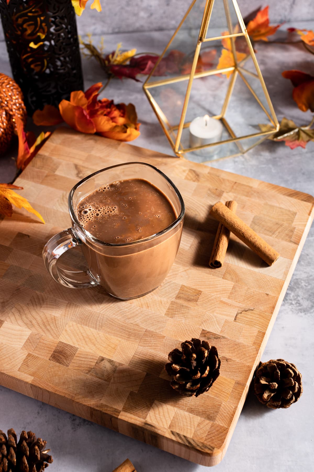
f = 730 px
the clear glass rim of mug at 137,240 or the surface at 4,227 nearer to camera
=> I'd say the clear glass rim of mug at 137,240.
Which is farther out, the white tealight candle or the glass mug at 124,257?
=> The white tealight candle sits farther back.
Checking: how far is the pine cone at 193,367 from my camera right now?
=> Depth: 21.0 inches.
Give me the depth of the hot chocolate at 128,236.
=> Depth: 22.1 inches.
